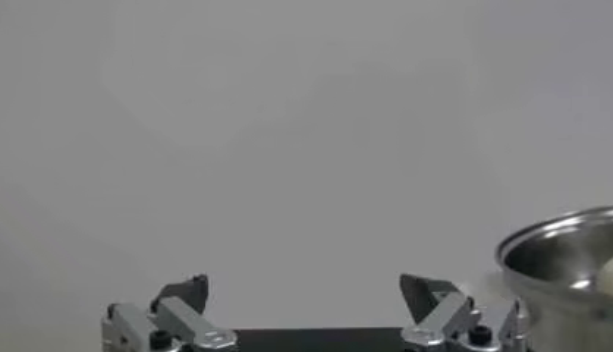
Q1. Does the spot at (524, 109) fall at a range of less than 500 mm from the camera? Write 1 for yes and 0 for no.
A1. 0

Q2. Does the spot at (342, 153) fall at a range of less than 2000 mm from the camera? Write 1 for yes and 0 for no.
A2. 1

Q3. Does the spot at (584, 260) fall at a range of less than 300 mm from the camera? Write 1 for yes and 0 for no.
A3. 0

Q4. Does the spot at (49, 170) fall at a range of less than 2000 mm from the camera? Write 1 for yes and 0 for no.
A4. 1

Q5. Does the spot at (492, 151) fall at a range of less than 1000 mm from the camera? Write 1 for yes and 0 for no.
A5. 1

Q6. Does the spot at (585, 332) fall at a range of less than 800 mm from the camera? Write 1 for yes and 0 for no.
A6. 1

